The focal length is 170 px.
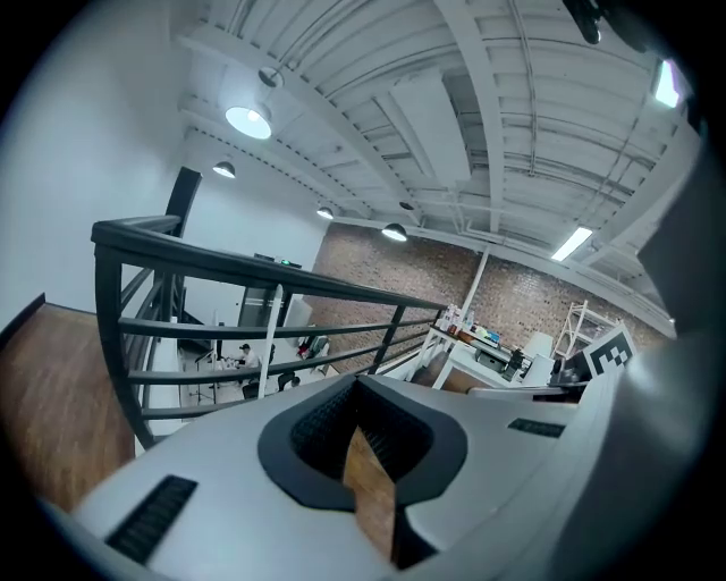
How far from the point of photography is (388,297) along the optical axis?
102.8cm

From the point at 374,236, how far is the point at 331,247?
6.348 feet

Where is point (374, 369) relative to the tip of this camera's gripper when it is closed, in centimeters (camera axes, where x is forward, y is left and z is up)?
(120.7, -11.1, -61.8)

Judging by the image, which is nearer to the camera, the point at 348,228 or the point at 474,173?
the point at 474,173

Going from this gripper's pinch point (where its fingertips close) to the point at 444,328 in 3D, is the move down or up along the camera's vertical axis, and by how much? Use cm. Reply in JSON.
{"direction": "down", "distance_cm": 40.7}

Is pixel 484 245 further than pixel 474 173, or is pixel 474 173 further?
pixel 484 245

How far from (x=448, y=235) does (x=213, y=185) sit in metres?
6.316

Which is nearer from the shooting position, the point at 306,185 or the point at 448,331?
the point at 448,331

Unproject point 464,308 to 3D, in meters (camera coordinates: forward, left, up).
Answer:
(3.433, -2.301, -0.460)

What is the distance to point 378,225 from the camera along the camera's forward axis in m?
5.293

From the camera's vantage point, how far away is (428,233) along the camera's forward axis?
13.946ft

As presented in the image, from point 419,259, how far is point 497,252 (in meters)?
1.917

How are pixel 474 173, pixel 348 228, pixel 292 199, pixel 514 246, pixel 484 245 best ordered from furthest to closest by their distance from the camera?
pixel 348 228, pixel 292 199, pixel 484 245, pixel 514 246, pixel 474 173

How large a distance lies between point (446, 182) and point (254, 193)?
16.567 feet

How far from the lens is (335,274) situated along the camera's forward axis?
20.176 ft

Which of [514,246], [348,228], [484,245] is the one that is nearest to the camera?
[514,246]

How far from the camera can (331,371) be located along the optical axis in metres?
3.811

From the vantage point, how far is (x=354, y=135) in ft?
6.873

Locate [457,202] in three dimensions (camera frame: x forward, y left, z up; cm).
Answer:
(264.2, -174.1, 151.8)

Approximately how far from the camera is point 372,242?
540.3 cm

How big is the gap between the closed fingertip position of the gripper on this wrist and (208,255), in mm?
447

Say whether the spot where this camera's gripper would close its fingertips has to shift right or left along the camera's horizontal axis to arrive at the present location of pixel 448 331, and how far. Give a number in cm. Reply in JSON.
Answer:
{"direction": "right", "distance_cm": 96.8}

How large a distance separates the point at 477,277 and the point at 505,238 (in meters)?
1.008

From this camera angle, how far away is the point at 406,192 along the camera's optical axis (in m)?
3.473

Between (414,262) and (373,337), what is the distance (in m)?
2.426

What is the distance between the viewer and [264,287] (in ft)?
1.544

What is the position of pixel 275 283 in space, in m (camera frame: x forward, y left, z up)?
(0.485, 0.256, 0.013)
